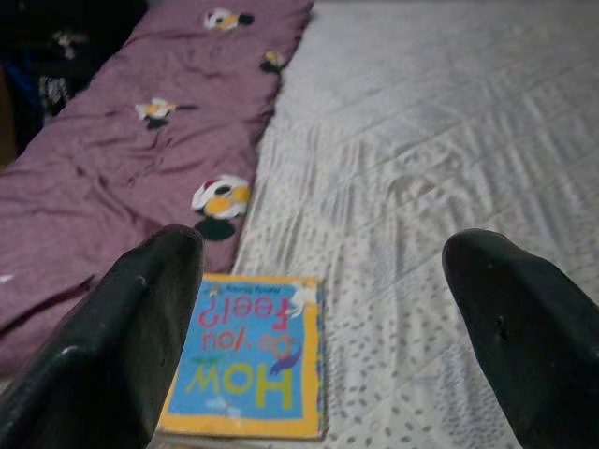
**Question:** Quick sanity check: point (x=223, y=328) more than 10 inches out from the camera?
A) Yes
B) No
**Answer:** A) Yes

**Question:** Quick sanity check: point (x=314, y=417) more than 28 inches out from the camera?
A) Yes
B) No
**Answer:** B) No

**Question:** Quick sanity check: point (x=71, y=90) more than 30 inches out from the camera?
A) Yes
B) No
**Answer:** A) Yes

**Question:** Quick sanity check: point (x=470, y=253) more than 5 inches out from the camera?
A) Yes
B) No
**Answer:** B) No

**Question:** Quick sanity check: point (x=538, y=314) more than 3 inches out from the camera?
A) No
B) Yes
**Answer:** A) No

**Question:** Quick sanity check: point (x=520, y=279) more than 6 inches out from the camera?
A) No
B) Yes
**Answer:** A) No

